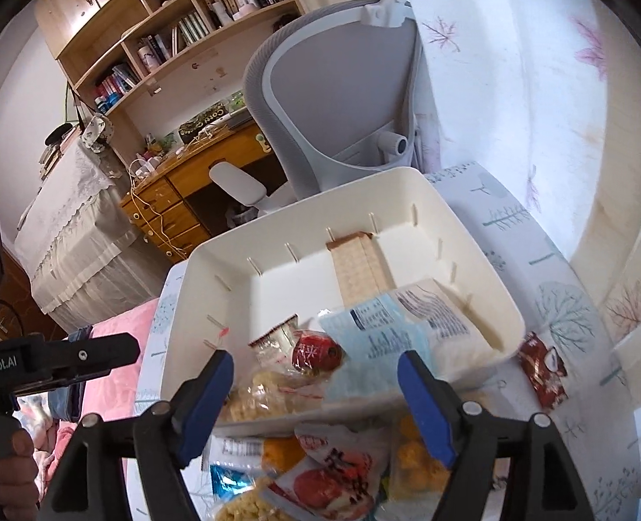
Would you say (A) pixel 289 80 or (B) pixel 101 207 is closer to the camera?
(A) pixel 289 80

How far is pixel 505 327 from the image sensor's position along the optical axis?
162mm

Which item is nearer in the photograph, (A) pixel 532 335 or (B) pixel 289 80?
(A) pixel 532 335

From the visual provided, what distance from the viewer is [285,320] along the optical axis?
324 millimetres

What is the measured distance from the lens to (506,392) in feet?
0.590

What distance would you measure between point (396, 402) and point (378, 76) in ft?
1.980

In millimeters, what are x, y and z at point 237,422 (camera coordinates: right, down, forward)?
(-61, 117, 163)

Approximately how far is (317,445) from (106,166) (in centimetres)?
161.7

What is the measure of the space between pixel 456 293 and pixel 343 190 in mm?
178

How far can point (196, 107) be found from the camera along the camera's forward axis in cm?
128.9

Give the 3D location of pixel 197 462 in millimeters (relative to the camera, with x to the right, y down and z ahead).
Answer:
(-146, 237, 226)

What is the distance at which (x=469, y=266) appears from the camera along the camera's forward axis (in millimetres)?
218

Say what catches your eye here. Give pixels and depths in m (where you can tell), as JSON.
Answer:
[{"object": "red snack packet", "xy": [544, 370]}, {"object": "red-wrapped candy", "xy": [315, 353], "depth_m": 0.232}, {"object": "white bin", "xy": [431, 232], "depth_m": 0.307}, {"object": "grey office chair", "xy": [336, 99], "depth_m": 0.445}, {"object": "brown cardboard divider", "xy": [358, 270], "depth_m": 0.319}]

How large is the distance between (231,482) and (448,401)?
0.798ft

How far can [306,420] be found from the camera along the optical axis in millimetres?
166

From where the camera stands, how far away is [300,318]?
0.319 m

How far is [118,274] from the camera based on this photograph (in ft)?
4.079

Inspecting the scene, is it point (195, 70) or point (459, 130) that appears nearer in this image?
point (459, 130)
